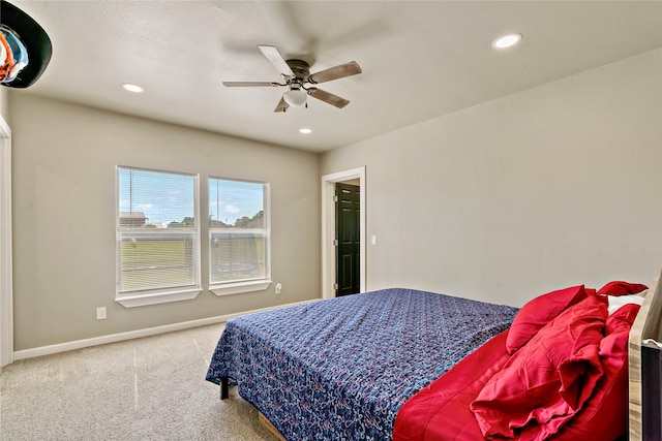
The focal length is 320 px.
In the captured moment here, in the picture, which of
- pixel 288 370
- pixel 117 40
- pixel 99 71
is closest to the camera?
pixel 288 370

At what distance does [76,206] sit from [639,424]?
168 inches

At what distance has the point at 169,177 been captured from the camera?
3.92 m

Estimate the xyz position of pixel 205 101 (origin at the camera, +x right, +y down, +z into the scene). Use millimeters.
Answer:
(-1269, -1202, 3193)

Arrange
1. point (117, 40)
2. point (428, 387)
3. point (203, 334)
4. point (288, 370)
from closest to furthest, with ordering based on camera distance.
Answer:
point (428, 387)
point (288, 370)
point (117, 40)
point (203, 334)

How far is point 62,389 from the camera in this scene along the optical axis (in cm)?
243

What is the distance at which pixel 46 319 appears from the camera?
123 inches

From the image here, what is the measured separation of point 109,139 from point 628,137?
485 centimetres

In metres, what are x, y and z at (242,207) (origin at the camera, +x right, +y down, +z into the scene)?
(-1.28, -0.19, 4.56)

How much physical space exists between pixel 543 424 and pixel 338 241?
453cm

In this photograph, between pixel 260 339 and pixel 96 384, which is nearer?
pixel 260 339

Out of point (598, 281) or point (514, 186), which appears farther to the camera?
point (514, 186)

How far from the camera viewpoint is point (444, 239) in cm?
362

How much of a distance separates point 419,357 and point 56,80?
142 inches

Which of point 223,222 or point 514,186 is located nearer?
point 514,186

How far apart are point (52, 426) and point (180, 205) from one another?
2.51 meters

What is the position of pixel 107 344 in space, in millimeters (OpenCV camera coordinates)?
(-2416, 1339, 3410)

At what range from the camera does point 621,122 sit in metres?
2.46

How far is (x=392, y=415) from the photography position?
1092 mm

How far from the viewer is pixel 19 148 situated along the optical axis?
302cm

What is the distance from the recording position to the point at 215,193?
4.29 meters

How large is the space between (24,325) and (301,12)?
12.3 feet

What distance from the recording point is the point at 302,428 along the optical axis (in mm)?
1487
